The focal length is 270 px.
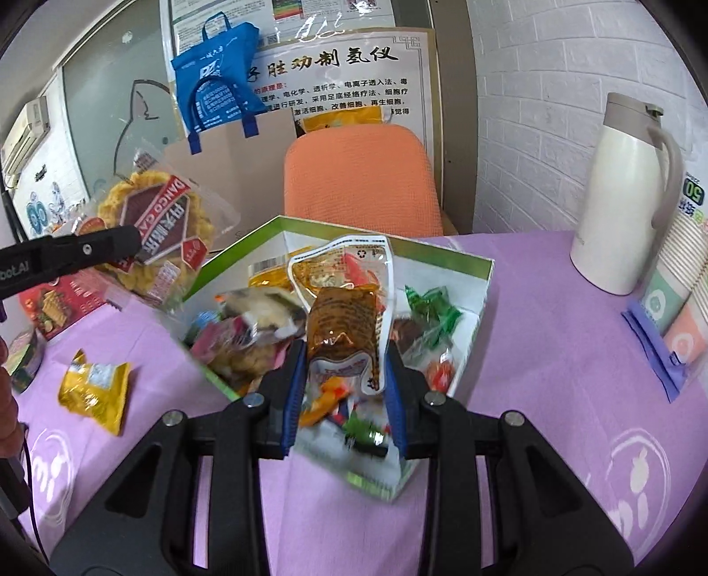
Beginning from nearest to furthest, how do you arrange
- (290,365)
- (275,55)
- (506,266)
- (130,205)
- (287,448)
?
(287,448) → (290,365) → (130,205) → (506,266) → (275,55)

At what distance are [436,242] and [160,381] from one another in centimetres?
39.9

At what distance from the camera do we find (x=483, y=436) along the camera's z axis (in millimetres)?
62

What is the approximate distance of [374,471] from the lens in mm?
147

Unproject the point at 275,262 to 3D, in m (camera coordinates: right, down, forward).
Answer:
(-0.075, -0.018, 0.302)

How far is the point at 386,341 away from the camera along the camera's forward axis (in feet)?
0.373

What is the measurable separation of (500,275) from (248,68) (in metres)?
0.839

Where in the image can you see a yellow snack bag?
[92,390]

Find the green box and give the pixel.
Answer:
[484, 275]

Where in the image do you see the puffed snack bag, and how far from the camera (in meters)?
[152,226], 0.136 meters

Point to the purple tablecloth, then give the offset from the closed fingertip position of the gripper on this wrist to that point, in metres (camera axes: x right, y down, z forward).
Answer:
[552, 336], offset (0.214, 0.022, 0.082)

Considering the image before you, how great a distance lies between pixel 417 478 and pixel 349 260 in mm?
156

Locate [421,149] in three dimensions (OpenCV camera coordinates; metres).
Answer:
(0.187, -0.303, 0.569)

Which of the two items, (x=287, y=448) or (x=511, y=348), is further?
(x=511, y=348)

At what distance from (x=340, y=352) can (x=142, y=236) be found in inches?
5.28

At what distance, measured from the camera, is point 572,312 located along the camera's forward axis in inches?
8.95

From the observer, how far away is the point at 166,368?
249mm

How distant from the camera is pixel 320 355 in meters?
0.109

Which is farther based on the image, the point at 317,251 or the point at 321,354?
the point at 317,251

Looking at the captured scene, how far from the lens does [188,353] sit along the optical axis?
0.580ft

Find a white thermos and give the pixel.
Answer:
[628,199]

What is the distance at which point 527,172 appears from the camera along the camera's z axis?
21.03 inches

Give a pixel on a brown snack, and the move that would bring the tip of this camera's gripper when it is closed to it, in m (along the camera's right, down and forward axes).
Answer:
(343, 323), offset (0.000, -0.018, -0.014)
